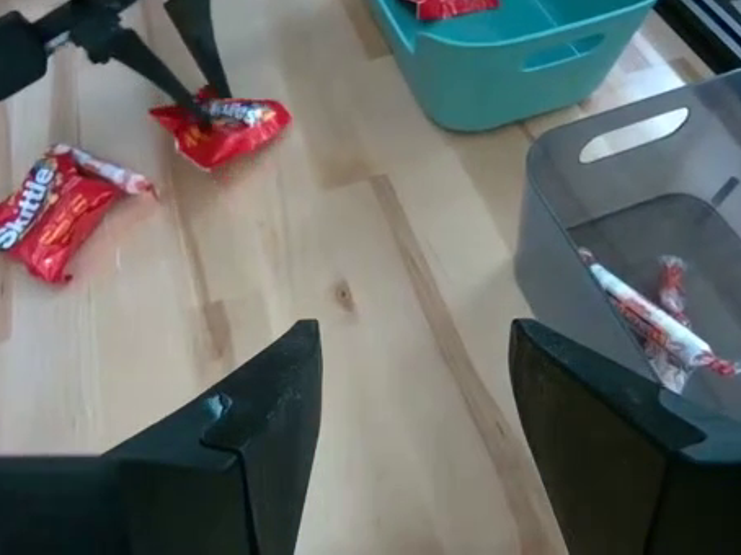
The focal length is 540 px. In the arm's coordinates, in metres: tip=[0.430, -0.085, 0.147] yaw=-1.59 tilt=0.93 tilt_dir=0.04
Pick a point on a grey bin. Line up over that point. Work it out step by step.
Grey bin: pixel (709, 294)
Spot straight below the gripper: (427, 482)
Gap right in the picture ≈ 0.145 m
Gap up in the picture ≈ 0.088 m
Picture right, in the arm's axes = (cos(yaw), sin(yaw)) = (cos(-1.59), sin(-1.59)) = (-0.019, -1.000)
Picture up, in the arm's axes = (-sin(yaw), cos(yaw)) = (1.000, -0.019)
Move = gap right · picture right + gap up · picture up = 0.145 · (-0.019, -1.000) + 0.088 · (1.000, -0.019) = (0.085, -0.147) m
Goal = tip + move = (0.430, -0.085) + (0.085, -0.147) = (0.515, -0.232) m
Length of the move = √(0.085² + (-0.147)²) = 0.170 m
Lined up before moving (within 0.02 m)? 0.170 ≥ 0.02, so no
